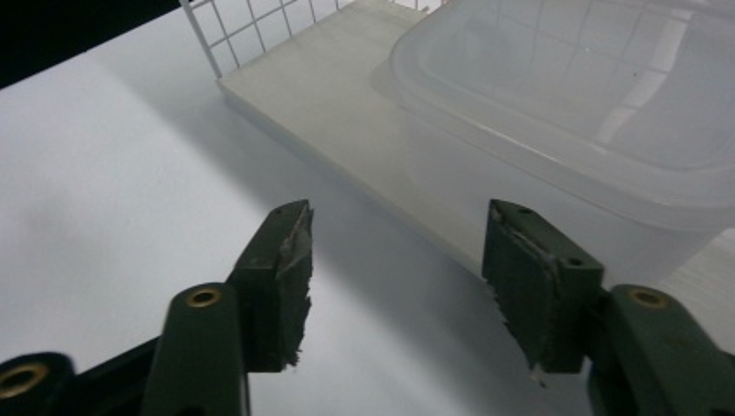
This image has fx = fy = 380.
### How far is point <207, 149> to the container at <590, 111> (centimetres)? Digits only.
23.2

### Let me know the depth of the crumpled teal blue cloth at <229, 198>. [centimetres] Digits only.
Not in frame

